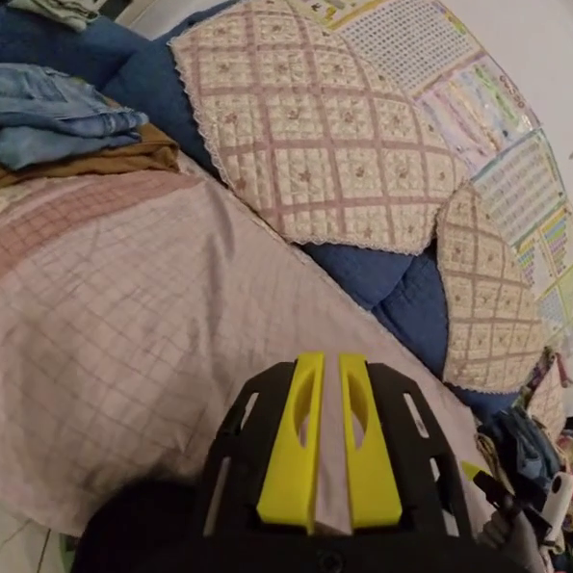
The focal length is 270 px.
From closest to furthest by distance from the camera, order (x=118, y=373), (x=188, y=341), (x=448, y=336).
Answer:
1. (x=118, y=373)
2. (x=188, y=341)
3. (x=448, y=336)

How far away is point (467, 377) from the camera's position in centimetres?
103.8

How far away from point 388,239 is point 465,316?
0.507m

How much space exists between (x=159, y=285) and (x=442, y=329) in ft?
3.478

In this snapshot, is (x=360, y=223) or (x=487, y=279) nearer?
(x=360, y=223)

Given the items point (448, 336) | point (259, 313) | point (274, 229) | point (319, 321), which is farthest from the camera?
point (448, 336)

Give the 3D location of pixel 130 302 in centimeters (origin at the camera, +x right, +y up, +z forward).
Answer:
(-16.2, -0.9, 26.2)

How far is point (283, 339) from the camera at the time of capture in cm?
40.7

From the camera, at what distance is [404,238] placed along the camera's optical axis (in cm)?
92.3

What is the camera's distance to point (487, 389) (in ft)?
3.487

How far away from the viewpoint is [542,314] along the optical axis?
4.975ft

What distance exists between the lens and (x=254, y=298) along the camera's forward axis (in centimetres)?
44.2

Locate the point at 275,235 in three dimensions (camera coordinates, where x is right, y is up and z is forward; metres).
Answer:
(-0.033, 0.153, 0.823)

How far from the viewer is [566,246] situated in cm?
131.7

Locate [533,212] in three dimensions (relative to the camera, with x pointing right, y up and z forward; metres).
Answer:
(1.547, 0.604, 1.291)

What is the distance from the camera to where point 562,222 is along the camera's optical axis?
1.265 metres

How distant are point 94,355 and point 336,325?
51.0 cm

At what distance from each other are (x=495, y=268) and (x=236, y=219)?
1.110 meters

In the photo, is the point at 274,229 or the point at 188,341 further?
the point at 274,229

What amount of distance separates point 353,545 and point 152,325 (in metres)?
0.270

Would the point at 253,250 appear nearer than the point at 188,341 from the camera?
No

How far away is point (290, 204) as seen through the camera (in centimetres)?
81.8

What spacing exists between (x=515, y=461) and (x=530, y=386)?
38.16 inches
